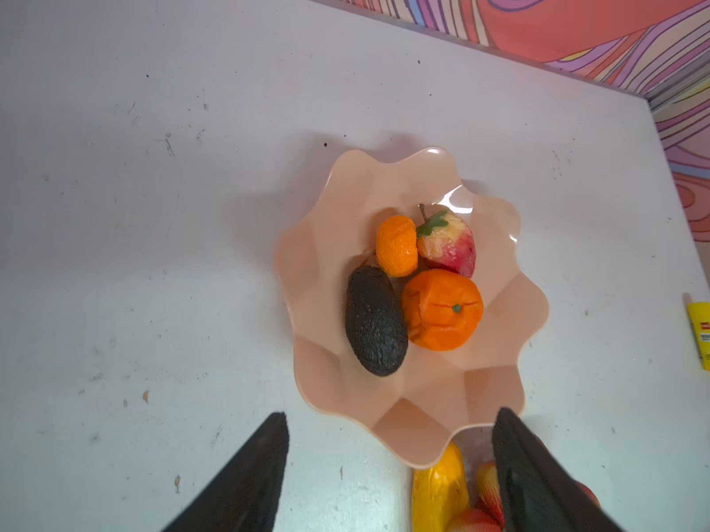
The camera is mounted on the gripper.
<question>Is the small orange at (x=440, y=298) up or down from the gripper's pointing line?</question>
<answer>down</answer>
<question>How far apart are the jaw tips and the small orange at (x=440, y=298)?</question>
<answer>165 mm</answer>
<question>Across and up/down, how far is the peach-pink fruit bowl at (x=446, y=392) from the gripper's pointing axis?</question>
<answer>58 mm to the right and 134 mm down</answer>
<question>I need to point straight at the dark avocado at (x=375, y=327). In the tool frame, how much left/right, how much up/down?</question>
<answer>5 mm to the left and 62 mm down</answer>
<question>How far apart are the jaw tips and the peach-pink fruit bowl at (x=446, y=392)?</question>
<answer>196 mm</answer>
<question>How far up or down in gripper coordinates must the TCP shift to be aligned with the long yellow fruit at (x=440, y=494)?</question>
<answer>175 mm down</answer>
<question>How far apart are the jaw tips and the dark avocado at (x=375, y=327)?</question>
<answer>143 mm</answer>
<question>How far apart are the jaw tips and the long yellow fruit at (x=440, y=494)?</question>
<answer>195 mm</answer>
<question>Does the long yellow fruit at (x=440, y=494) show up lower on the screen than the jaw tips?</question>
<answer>yes</answer>
